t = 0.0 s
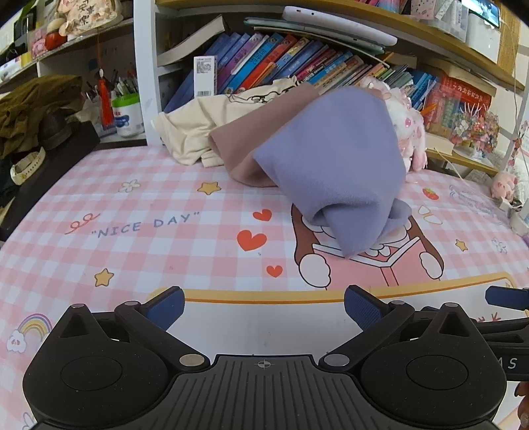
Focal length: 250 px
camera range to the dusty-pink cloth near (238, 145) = 39 centimetres
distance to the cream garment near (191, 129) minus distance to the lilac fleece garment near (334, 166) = 15 centimetres
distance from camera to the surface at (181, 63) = 47 centimetres
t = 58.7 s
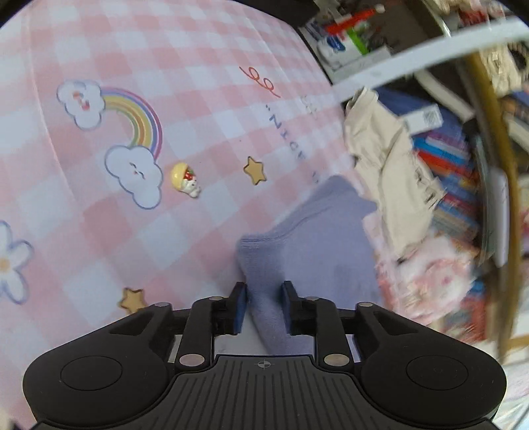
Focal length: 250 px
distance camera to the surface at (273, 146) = 24 centimetres
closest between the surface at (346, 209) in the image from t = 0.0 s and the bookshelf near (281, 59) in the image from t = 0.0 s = the surface at (346, 209) in the image from t = 0.0 s
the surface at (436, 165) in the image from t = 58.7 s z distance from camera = 46 centimetres
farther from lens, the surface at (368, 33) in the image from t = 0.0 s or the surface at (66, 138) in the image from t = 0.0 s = the surface at (66, 138) in the image from t = 0.0 s
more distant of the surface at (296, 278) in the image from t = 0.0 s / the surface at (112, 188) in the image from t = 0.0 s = the surface at (112, 188) in the image from t = 0.0 s
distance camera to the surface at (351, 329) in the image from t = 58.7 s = 9 centimetres
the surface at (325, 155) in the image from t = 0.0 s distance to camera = 29 centimetres
